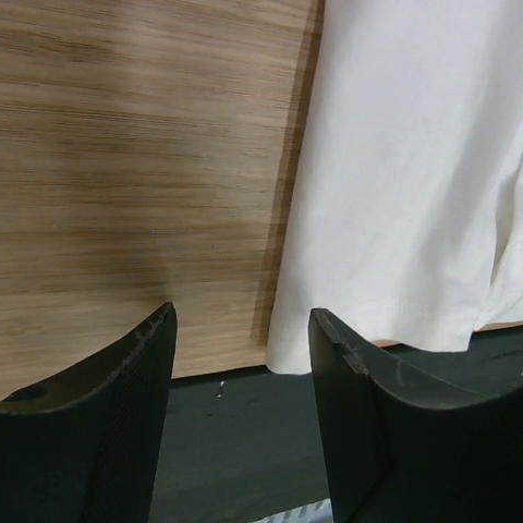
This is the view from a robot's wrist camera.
fingertips to the white t-shirt seen at (428,163), forward component along the tool axis only in mm? -> 47 mm
Relative to the hand, does the white t-shirt seen at (428,163) fall on the left or right? -> right
